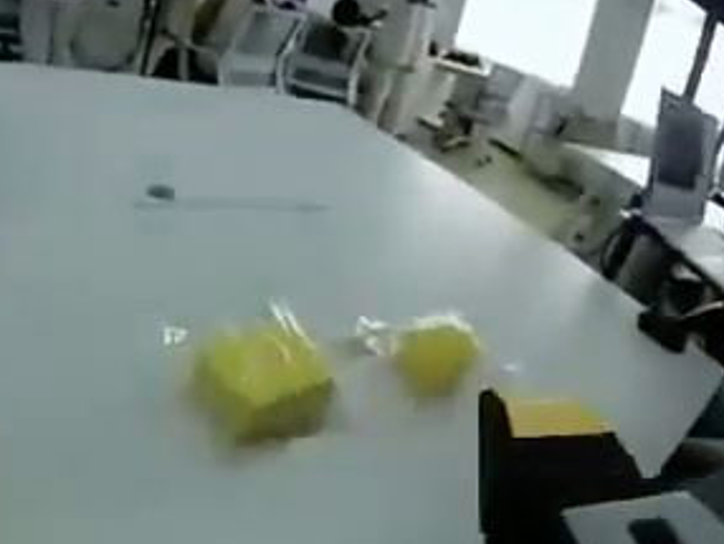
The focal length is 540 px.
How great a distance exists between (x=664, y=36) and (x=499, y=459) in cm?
531.4

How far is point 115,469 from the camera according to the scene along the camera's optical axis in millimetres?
303

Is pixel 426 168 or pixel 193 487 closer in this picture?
pixel 193 487

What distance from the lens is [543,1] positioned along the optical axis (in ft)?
16.028

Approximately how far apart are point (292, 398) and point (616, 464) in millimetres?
311

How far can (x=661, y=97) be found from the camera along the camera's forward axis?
2.867ft

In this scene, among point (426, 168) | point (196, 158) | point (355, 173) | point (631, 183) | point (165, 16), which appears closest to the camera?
point (196, 158)

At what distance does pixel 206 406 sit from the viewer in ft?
1.256

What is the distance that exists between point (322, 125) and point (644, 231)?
741 millimetres

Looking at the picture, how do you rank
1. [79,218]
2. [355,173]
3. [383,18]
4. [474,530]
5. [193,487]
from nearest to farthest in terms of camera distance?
[193,487], [474,530], [79,218], [355,173], [383,18]

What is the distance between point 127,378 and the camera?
374 mm

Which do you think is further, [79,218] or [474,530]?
[79,218]

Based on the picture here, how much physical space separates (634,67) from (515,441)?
5.293 m

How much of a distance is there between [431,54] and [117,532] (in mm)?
4934

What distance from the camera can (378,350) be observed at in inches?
20.72

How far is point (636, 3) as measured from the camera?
13.806ft

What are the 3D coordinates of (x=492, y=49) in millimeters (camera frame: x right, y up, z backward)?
(1512, 2296, -5363)

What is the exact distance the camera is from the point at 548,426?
9.8cm

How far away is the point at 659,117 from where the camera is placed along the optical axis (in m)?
0.884

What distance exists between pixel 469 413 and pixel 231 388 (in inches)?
9.24

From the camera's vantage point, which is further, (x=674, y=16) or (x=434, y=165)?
(x=674, y=16)

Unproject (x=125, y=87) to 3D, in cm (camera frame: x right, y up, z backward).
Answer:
(-48.2, 37.4, -97.4)

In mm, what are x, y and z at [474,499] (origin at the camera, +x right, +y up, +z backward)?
(96, -181, -393)
